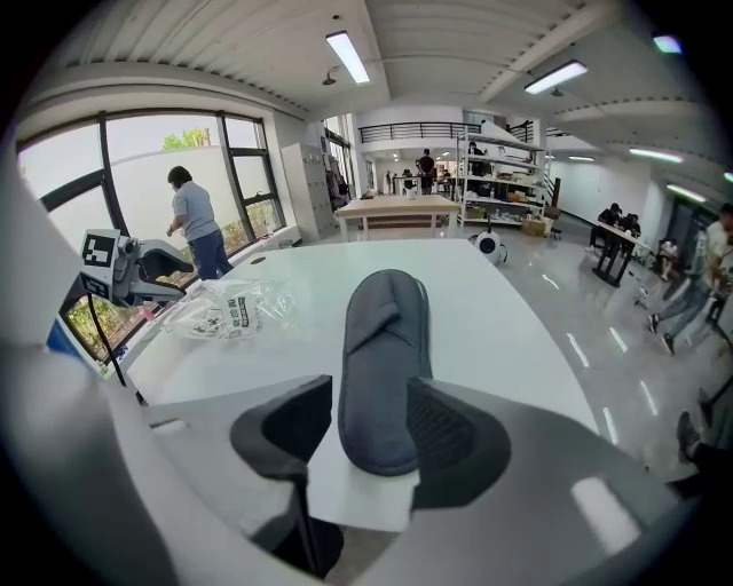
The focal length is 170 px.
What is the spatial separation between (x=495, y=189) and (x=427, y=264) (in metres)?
4.263

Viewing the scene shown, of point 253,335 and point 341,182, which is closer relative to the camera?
point 253,335

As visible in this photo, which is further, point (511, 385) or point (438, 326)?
point (438, 326)

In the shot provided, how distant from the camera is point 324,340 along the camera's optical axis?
0.757 feet

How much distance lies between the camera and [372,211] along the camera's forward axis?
1.302 meters

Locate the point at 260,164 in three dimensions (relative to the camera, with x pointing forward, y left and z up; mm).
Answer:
(2417, 1965, 2407)

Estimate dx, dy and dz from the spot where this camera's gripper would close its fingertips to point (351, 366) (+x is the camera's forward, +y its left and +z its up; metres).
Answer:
(0.065, 0.010, -0.022)

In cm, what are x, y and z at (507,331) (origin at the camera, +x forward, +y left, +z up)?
(19.6, -19.3, -5.0)

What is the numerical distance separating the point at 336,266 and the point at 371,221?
374.5 centimetres

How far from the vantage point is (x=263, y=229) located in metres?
2.786

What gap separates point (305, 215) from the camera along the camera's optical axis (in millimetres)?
3104

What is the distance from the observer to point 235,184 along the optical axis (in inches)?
78.76

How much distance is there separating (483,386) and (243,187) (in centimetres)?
353.7

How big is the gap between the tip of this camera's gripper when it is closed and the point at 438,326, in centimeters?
16.0

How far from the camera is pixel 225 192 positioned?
6.258 ft

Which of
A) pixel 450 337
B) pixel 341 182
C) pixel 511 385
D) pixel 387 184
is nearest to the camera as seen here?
pixel 511 385

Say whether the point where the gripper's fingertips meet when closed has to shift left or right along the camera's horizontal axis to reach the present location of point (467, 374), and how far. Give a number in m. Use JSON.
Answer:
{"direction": "right", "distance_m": 0.117}

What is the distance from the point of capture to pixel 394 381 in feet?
0.486

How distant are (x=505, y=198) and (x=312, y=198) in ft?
13.420

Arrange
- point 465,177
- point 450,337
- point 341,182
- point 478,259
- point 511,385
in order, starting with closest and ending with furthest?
point 511,385 → point 450,337 → point 478,259 → point 465,177 → point 341,182

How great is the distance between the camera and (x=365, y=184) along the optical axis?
5.448 m

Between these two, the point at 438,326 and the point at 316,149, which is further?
the point at 316,149

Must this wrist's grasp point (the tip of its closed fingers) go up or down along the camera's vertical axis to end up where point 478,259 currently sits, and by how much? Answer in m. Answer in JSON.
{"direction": "up", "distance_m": 0.139}

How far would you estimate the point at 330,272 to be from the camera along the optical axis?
40.1cm

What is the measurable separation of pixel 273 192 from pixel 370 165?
4075 mm

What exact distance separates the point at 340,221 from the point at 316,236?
2163 millimetres

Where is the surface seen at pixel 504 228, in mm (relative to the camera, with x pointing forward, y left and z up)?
(3161, -3109, 1511)
